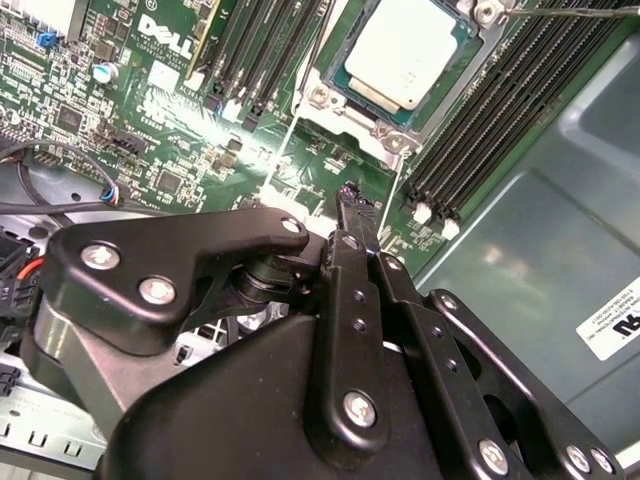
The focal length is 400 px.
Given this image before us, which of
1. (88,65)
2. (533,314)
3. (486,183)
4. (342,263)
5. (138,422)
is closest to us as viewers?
(138,422)

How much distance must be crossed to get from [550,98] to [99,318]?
224 mm

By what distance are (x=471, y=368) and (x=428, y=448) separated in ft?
0.144

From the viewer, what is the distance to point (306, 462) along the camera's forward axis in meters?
0.058

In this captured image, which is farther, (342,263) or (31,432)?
(31,432)

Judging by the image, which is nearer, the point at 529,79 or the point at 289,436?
the point at 289,436

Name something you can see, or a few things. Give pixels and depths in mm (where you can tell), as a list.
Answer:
- cpu (406, 51): 184 mm
- thin lever (560, 11)

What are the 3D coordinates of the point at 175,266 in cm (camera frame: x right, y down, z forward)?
(-2.8, 0.6, 7.8)

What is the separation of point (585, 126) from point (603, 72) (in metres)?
0.029

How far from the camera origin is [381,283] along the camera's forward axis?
0.117m

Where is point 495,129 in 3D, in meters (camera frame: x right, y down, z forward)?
(0.094, -0.058, 0.209)

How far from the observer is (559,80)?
19.7cm

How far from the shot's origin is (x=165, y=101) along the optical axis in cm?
20.3

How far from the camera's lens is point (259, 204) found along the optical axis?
234 mm

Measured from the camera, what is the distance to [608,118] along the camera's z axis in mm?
185

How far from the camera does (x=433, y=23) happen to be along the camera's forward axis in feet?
0.589

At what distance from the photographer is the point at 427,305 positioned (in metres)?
0.122

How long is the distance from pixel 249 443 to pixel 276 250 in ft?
0.188
